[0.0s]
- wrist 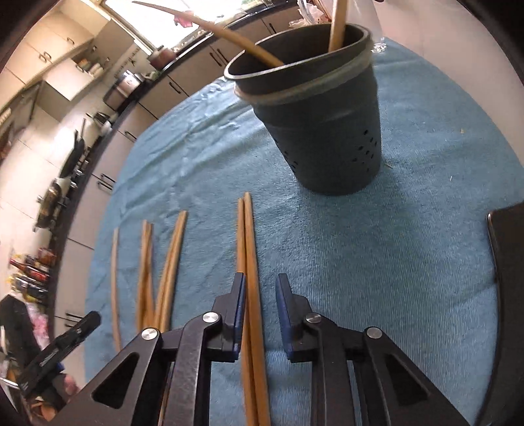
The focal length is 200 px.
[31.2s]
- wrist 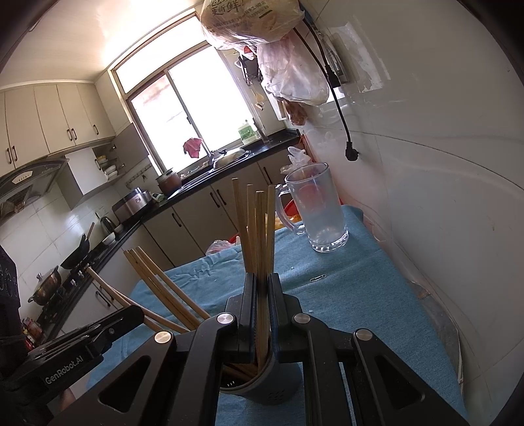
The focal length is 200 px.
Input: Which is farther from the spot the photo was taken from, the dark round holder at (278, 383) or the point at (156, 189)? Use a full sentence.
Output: Of the dark round holder at (278, 383) and the point at (156, 189), the one farther from the camera is the point at (156, 189).
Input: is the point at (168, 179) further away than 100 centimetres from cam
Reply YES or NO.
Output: YES
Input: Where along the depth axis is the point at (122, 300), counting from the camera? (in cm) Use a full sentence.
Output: The camera is separated from the point at (122, 300) by 13.4 centimetres.
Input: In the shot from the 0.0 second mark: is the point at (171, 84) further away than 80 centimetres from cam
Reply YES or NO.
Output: YES
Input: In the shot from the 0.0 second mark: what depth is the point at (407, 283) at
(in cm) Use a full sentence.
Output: Seen from the camera, the point at (407, 283) lies at a depth of 9.0 centimetres.
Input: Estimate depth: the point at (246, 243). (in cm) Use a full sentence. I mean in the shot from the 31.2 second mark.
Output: The distance between the lens and the point at (246, 243) is 13.8 centimetres.
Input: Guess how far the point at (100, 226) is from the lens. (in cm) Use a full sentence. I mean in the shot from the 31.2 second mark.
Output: The point at (100, 226) lies at roughly 152.6 centimetres from the camera.
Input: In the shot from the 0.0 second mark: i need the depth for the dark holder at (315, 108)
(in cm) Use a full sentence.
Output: The dark holder at (315, 108) appears at a camera distance of 7.2 centimetres.
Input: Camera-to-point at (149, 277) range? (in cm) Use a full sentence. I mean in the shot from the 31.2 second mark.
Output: The camera is separated from the point at (149, 277) by 16.8 centimetres.
